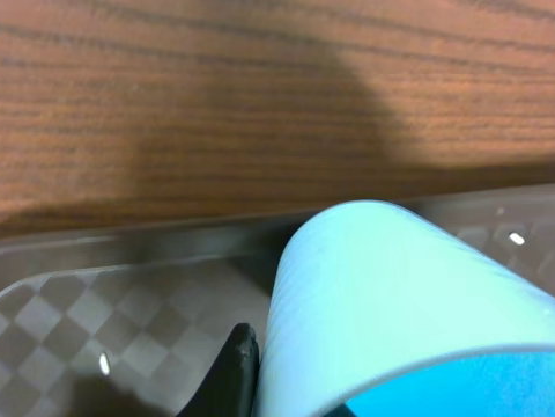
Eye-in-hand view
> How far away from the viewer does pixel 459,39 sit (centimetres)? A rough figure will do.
16 cm
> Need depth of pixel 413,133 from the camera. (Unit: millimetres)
158 mm
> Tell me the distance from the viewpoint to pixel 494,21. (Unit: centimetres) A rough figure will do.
17 cm
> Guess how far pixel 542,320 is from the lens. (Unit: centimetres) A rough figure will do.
6 cm
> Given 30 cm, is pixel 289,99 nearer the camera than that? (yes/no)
yes
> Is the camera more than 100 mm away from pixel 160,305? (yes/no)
yes
